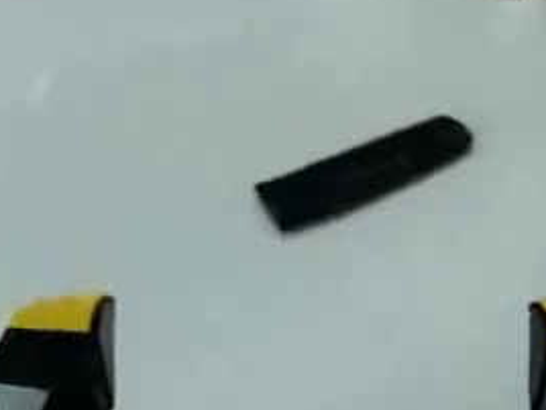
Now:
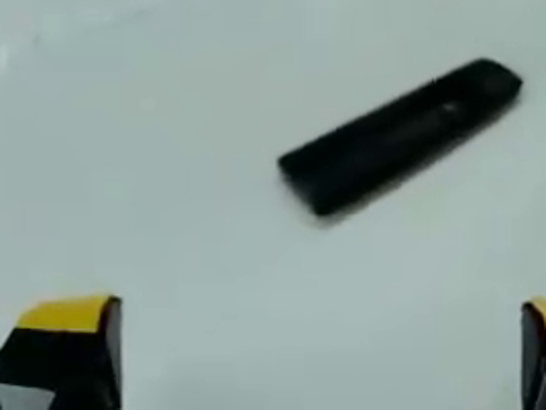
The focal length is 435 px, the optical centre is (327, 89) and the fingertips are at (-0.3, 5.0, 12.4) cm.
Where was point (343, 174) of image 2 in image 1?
[308, 203]
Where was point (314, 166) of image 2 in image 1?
[281, 194]
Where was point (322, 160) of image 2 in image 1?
[290, 189]
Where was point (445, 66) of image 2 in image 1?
[414, 119]
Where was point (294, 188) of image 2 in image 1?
[267, 213]
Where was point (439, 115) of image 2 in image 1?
[392, 164]
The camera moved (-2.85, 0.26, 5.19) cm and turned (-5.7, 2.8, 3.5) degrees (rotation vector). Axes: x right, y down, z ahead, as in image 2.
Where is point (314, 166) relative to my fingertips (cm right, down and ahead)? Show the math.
In image 1: (281, 194)
Lens distortion: small
Corrected for the turn = (281, 194) rotated by (5.7, -2.8, -3.5) degrees = (266, 153)
Shift in x = 266 − 314 = -48 px
Pixels from centre = 266 − 327 = -61 px
Depth = (focal length × move right − pixels from centre × move ahead) ÷ shift = (435 × (-2.85) − (-61) × 5.19) ÷ (-48) = (-1239.75 − (-316.59)) ÷ (-48) = -923.16 ÷ (-48) = 19.2 cm
Right of the camera = (x − centre x) × depth ÷ focal length = (314 − 327) × 19.2 ÷ 435 = -0.6 cm
Down from the camera = (y − centre y) × depth ÷ focal length = (166 − 89) × 19.2 ÷ 435 = 3.4 cm
Offset = (right, down, depth) − fingertips = (-0.6, 3.4, 19.2) − (-0.3, 5.0, 12.4) = (-0.3, -1.6, 6.8) cm
Would the fingertips close on that exact spot? no
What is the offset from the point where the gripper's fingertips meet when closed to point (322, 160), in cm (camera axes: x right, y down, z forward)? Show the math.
In image 1: (290, 189)
Lens distortion: small
Corrected for the turn = (290, 189) rotated by (5.7, -2.8, -3.5) degrees = (274, 147)
Shift in x = 274 − 322 = -48 px
Pixels from centre = 274 − 327 = -53 px
Depth = (focal length × move right − pixels from centre × move ahead) ÷ shift = (435 × (-2.85) − (-53) × 5.19) ÷ (-48) = (-1239.75 − (-275.07)) ÷ (-48) = -964.68 ÷ (-48) = 20.1 cm
Right of the camera = (x − centre x) × depth ÷ focal length = (322 − 327) × 20.1 ÷ 435 = -0.2 cm
Down from the camera = (y − centre y) × depth ÷ focal length = (160 − 89) × 20.1 ÷ 435 = 3.3 cm
Offset = (right, down, depth) − fingertips = (-0.2, 3.3, 20.1) − (-0.3, 5.0, 12.4) = (0.1, -1.7, 7.7) cm
Would the fingertips close on that exact spot? no
